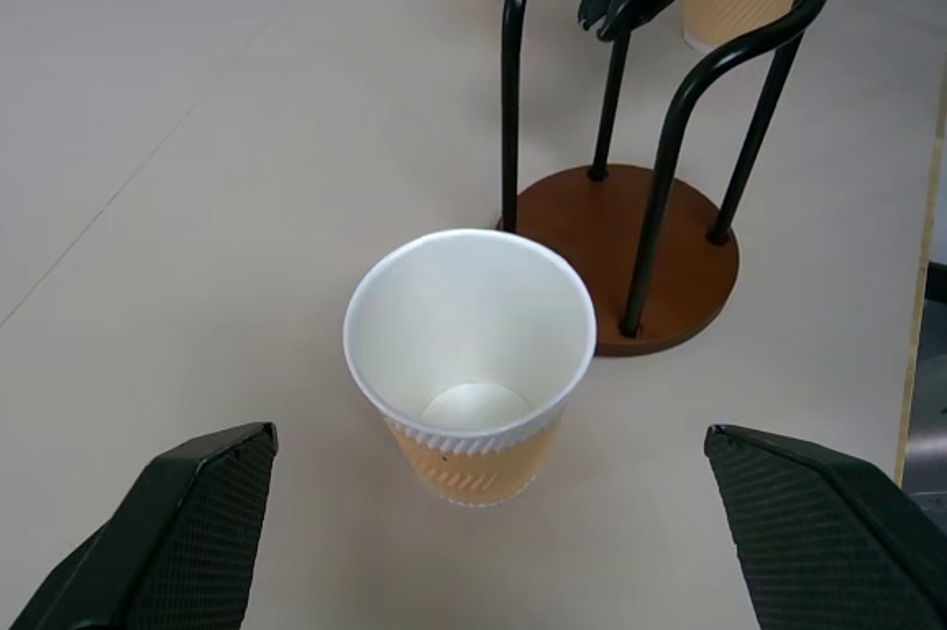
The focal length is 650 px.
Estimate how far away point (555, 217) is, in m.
0.295
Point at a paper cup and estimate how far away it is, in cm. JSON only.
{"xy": [471, 366], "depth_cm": 24.3}
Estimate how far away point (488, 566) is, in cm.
22.5
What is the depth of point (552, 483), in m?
0.240
